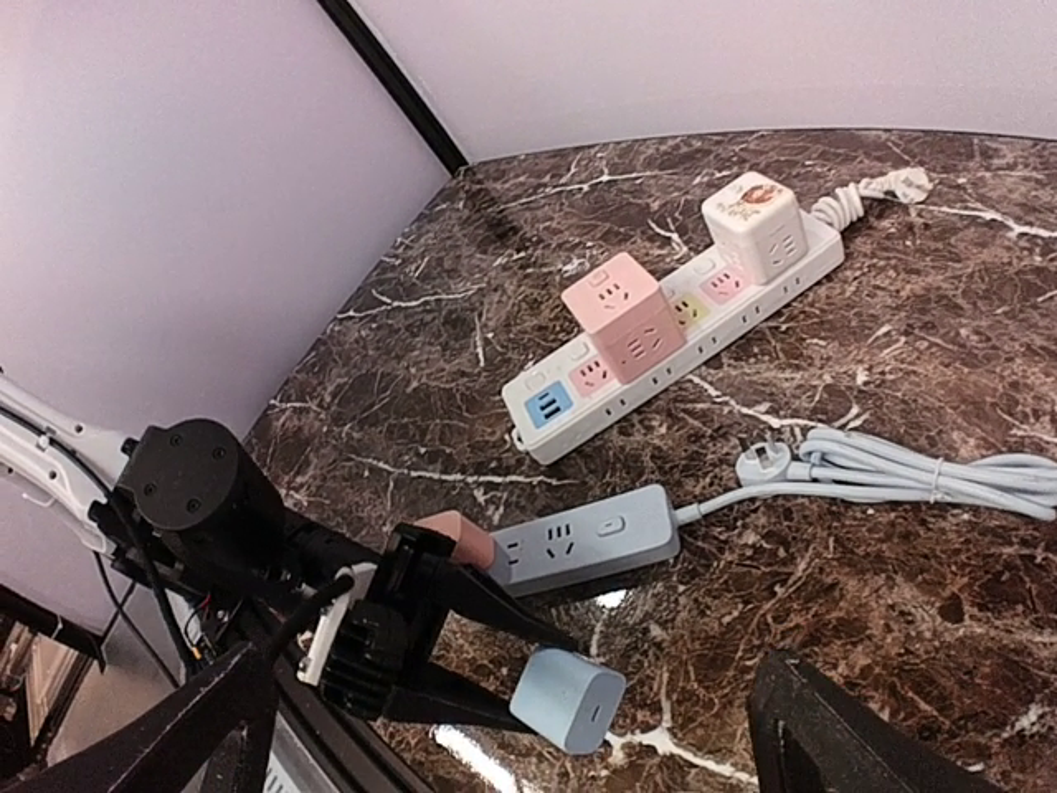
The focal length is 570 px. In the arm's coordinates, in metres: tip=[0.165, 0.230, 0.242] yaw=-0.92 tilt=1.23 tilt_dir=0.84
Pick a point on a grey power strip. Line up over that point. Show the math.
Grey power strip: at (587, 542)
Where the gripper would land: (730, 753)
Offset right in the picture: about -0.064 m
Offset up in the picture: about 0.142 m
Picture right, in the arm's axes = (cos(yaw), sin(yaw)) = (cos(-0.92), sin(-0.92)) = (0.606, -0.796)
Picture up, in the arm's axes = (-sin(yaw), cos(yaw)) = (0.796, 0.606)
Move = offset right * picture right + offset up * picture up = -0.064 * (0.606, -0.796) + 0.142 * (0.796, 0.606) = (0.074, 0.137) m
Goal = tip + move = (0.165, 0.230) + (0.074, 0.137) = (0.239, 0.367) m
Distance to move = sqrt(0.074^2 + 0.137^2) = 0.156 m
Already lined up (within 0.02 m)? 0.156 >= 0.02, so no
